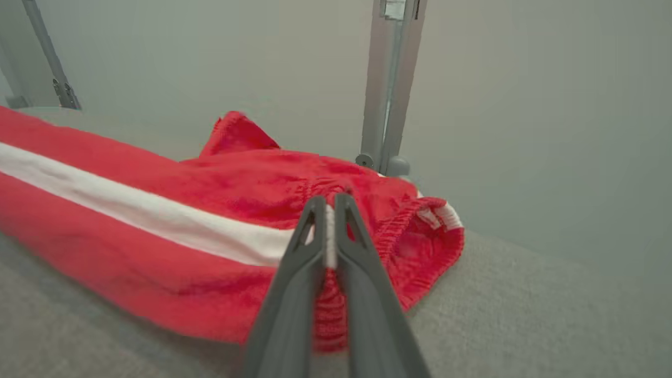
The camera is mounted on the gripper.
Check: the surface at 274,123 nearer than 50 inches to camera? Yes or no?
Yes.
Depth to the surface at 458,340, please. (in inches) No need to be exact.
7 inches.
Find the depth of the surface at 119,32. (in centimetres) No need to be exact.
63 centimetres.
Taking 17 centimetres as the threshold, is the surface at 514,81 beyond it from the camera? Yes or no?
Yes.
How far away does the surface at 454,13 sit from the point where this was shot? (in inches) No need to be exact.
16 inches.
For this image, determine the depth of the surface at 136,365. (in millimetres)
149 millimetres.
